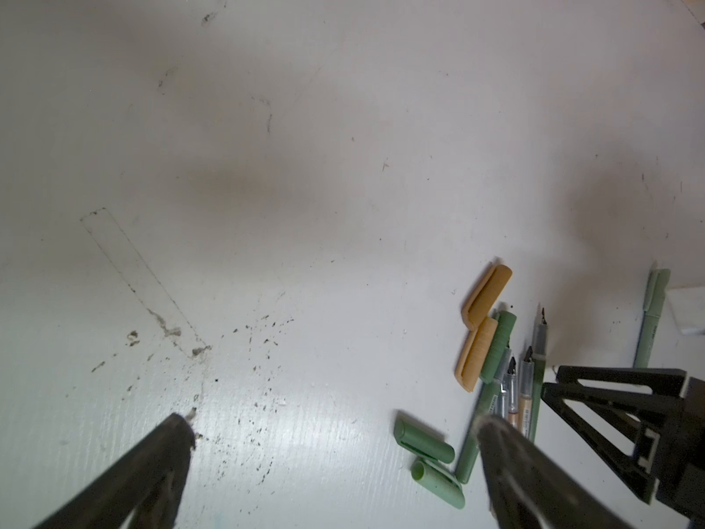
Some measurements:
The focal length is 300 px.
The point at (501, 450) is how far from the camera?
A: 85 mm
B: 184 mm
=> A
What depth would a depth sensor at the camera report for the point at (80, 243)?
A: 288 mm
B: 133 mm
C: 622 mm
=> B
Please report the distance between the lens and the point at (428, 222).
A: 134 mm
B: 226 mm
=> B
How far into the scene is the point at (140, 338), counting from the camera?
A: 308 mm
B: 69 mm
C: 146 mm
D: 33 mm
=> C
Which one is more distant from the lens: the point at (441, 113) or the point at (357, 135)?
A: the point at (441, 113)
B: the point at (357, 135)
=> A
Measure the point at (80, 243) to the point at (140, 338), straight line.
A: 51 mm
B: 91 mm
C: 29 mm
D: 16 mm
=> A
The point at (445, 87) — depth?
A: 108 mm
B: 51 mm
C: 228 mm
D: 24 mm
=> C
